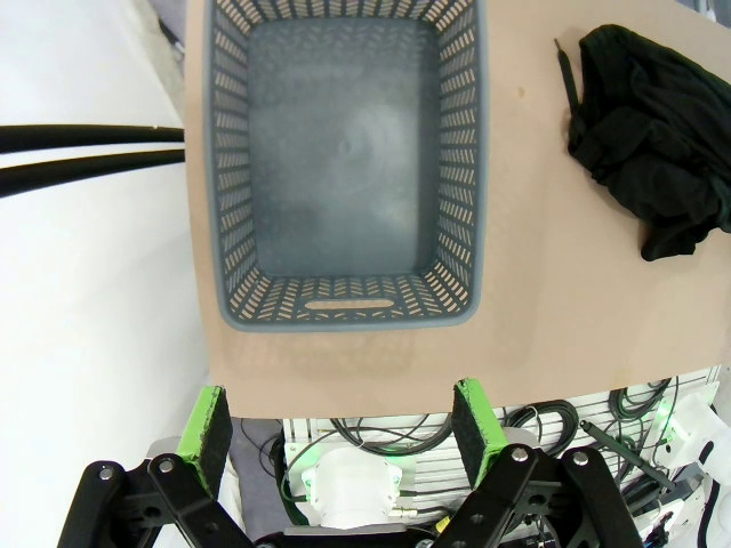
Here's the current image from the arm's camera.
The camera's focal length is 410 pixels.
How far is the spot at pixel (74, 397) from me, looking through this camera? roughly 20.1 in
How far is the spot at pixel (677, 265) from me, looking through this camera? roughly 19.4 in
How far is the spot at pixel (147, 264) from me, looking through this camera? roughly 31.5 in
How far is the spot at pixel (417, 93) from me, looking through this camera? roughly 16.0 in
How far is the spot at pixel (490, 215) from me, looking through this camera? roughly 17.9 in
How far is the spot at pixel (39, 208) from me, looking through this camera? roughly 19.9 in
